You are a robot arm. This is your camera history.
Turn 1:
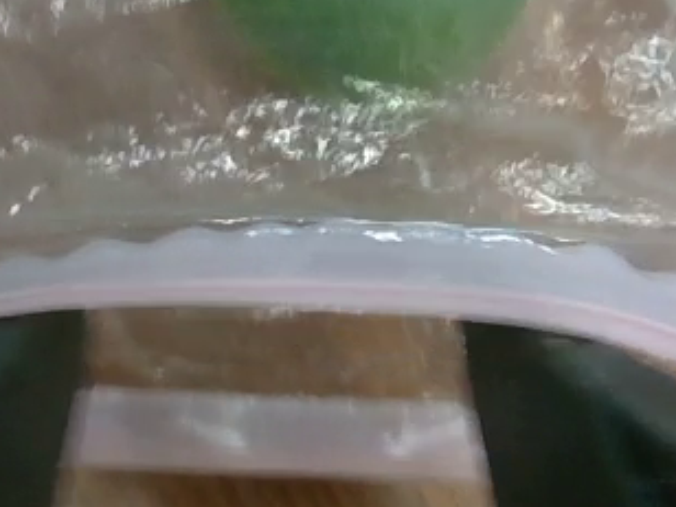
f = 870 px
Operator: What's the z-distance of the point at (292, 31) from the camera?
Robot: 18.1 cm.
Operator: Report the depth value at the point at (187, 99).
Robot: 20.3 cm.
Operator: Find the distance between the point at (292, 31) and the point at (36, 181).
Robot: 7.1 cm.
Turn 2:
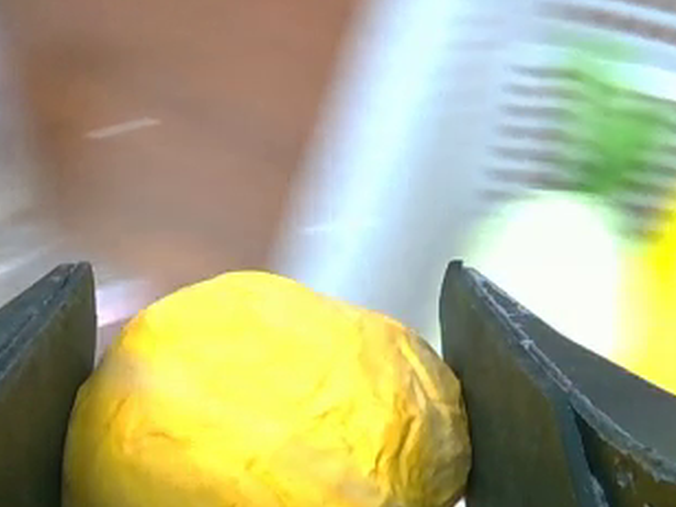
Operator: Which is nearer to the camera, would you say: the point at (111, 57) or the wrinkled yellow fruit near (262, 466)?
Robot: The wrinkled yellow fruit near (262, 466).
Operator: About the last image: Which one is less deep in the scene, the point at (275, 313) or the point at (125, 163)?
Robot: The point at (275, 313).
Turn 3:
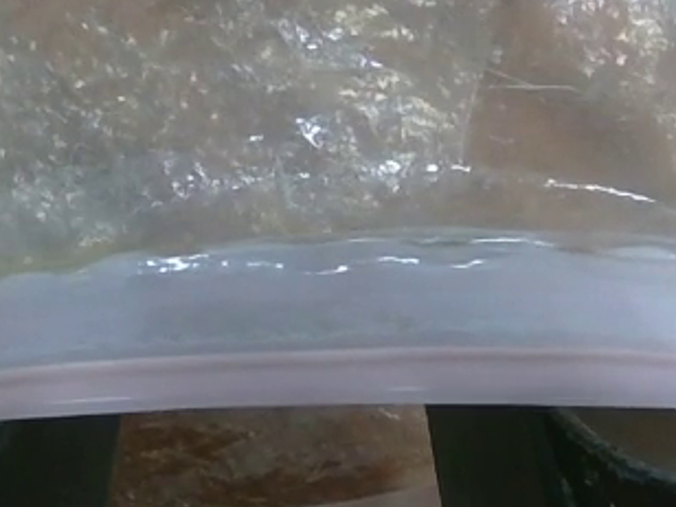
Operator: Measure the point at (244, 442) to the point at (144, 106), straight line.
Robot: 6.7 cm.
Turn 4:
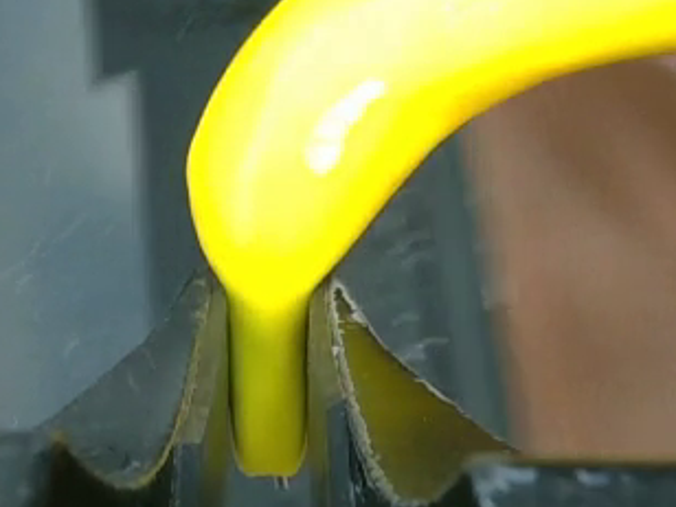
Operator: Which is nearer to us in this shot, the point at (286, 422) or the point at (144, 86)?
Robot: The point at (286, 422).
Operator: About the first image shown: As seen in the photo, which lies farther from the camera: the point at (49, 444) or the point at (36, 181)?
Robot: The point at (36, 181).
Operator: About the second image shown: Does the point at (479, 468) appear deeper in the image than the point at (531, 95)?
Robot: No.
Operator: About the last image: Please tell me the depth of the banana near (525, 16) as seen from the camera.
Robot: 11.5 cm.
